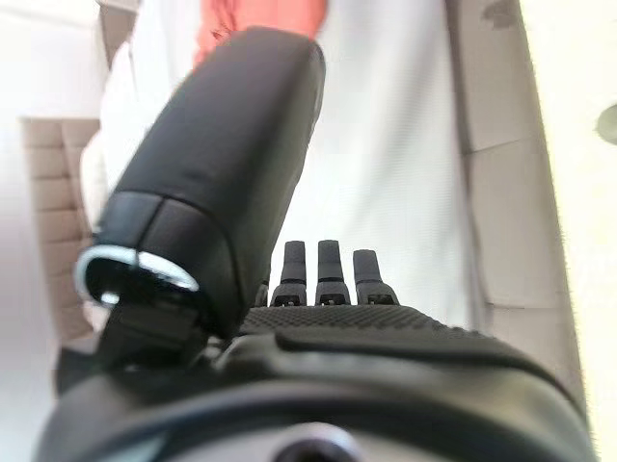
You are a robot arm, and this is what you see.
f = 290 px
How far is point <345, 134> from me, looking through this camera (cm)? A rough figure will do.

approx. 43 centimetres

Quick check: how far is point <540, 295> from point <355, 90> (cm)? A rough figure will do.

approx. 40 centimetres

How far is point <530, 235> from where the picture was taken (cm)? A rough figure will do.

approx. 43 centimetres

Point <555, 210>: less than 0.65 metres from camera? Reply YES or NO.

YES

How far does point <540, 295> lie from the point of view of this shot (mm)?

approx. 430 millimetres

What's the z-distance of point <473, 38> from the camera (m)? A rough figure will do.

approx. 0.47 metres

